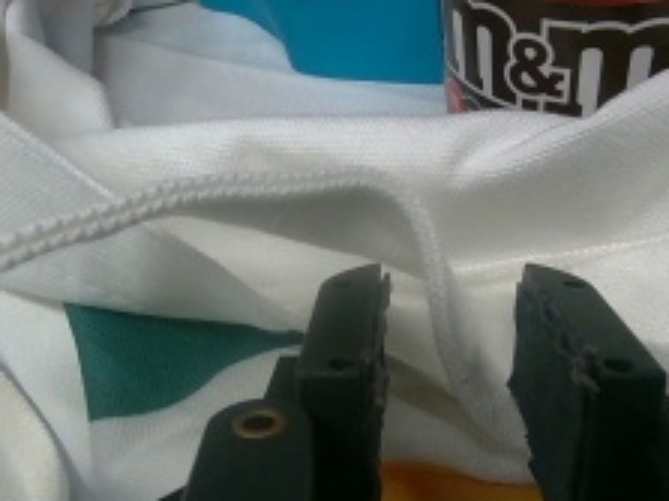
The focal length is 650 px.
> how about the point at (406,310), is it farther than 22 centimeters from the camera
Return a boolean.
false
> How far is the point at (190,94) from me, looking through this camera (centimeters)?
About 21.3 centimeters from the camera.
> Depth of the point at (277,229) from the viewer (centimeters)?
It's about 10.3 centimeters away.
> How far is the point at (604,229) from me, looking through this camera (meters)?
It's 0.097 meters away.
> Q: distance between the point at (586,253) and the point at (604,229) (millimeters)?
I get 5 millimeters.
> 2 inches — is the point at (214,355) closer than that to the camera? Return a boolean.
false
